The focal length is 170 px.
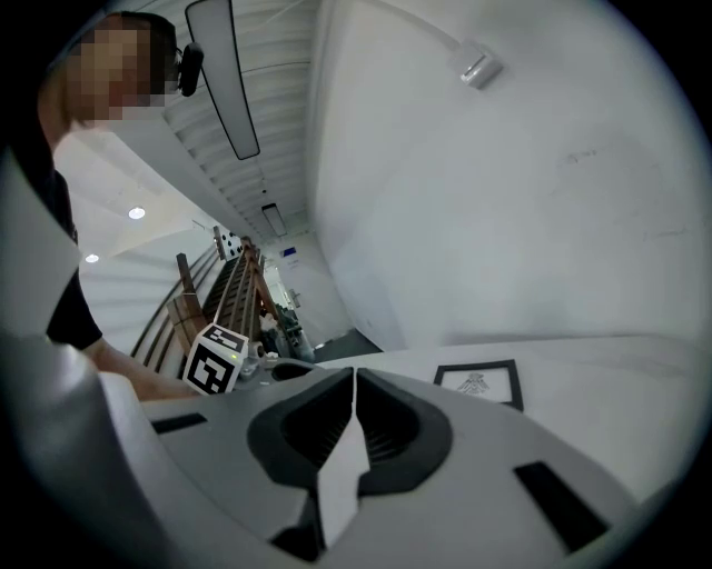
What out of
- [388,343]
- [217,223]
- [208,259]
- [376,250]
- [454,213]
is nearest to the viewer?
[454,213]

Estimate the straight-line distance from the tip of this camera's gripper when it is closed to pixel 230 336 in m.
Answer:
0.202

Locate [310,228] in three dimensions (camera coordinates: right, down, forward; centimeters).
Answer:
(-99.7, -115.7, 332.9)

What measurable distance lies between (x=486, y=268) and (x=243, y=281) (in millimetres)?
2389

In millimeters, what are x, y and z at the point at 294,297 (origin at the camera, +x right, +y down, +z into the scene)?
(-1090, 229, 2724)

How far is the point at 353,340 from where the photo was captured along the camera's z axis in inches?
107.22

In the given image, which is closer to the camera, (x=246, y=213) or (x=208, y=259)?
(x=246, y=213)

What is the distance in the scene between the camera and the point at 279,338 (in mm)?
2185

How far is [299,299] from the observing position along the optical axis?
274.8 centimetres

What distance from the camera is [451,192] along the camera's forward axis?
0.403 m

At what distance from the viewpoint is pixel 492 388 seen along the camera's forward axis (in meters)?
0.206

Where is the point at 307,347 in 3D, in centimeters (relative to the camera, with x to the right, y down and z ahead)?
(-100.2, 124.6, 309.4)

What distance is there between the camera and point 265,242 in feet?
11.645

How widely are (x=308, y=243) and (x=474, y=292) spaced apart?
2783mm

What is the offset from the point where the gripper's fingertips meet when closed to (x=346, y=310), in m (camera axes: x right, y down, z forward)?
(-0.212, 0.426, 2.848)

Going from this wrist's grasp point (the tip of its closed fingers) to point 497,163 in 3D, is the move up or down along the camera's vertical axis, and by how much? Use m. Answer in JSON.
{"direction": "up", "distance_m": 0.313}

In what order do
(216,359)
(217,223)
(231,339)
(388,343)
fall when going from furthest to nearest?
(217,223)
(388,343)
(231,339)
(216,359)

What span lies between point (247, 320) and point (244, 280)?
59.3 centimetres

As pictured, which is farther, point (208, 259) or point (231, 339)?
point (208, 259)

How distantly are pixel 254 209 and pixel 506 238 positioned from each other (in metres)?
3.038

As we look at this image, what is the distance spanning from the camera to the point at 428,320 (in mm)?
754

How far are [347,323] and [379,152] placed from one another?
2692 millimetres

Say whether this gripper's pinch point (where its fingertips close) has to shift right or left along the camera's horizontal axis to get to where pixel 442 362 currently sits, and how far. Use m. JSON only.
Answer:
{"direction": "right", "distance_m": 0.199}

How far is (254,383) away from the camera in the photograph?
17.1 centimetres

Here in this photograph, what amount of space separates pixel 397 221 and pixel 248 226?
2925 mm

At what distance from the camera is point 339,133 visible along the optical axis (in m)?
0.791

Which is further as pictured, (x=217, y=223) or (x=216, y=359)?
(x=217, y=223)
